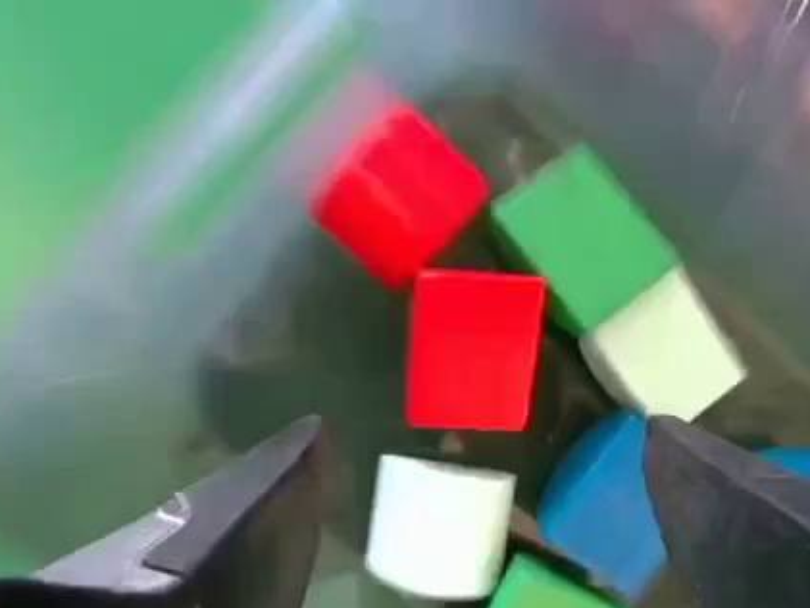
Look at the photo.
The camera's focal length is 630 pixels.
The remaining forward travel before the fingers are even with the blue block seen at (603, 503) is 1.4 in.
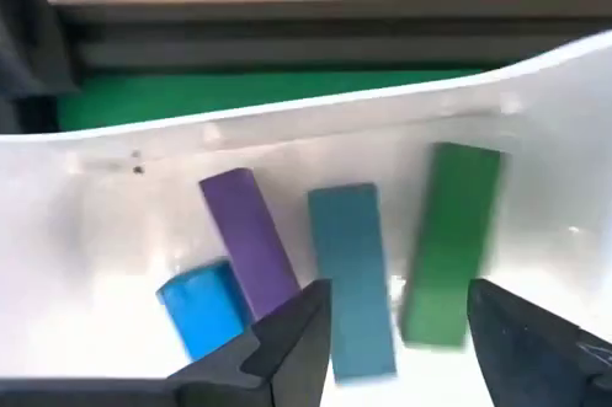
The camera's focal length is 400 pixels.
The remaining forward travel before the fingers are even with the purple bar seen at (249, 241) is 1.0 in.
